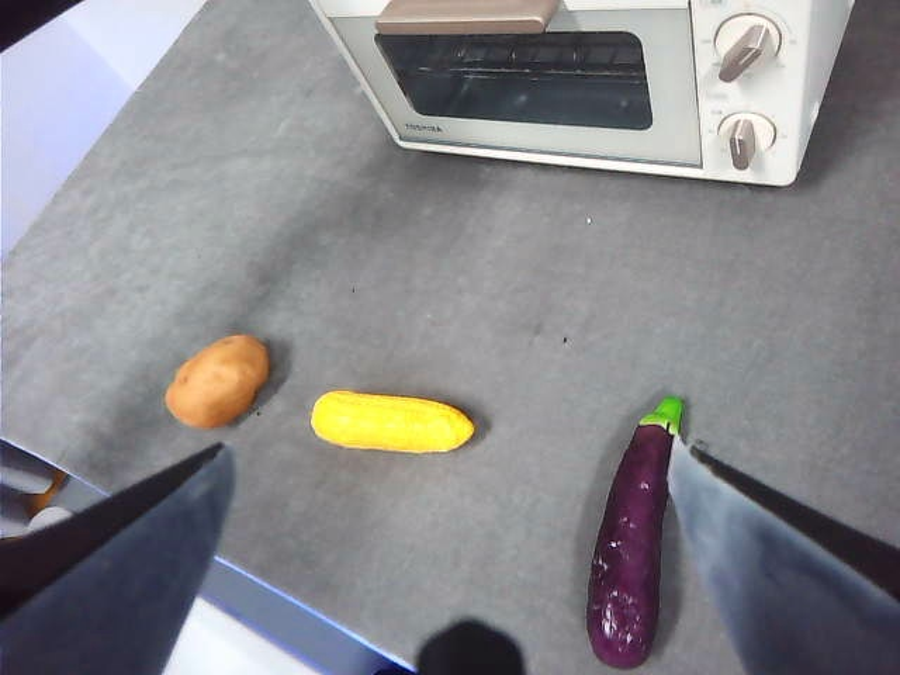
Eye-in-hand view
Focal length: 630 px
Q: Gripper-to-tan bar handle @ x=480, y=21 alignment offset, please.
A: Move 0.012 m to the right and 0.112 m up to align with the tan bar handle @ x=480, y=21.
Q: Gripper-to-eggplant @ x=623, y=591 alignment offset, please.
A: Move 0.091 m to the right and 0.193 m down to align with the eggplant @ x=623, y=591.
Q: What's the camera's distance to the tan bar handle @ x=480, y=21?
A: Maybe 0.408 m.
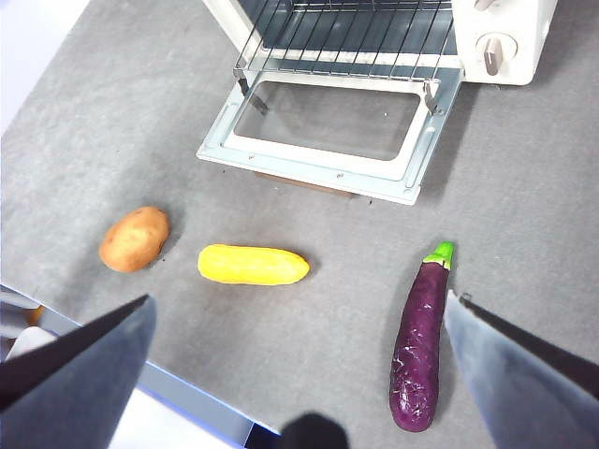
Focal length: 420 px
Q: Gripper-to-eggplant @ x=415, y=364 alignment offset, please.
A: Move 0.089 m to the right and 0.164 m down to align with the eggplant @ x=415, y=364.
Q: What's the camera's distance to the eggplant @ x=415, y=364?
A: Maybe 0.351 m.
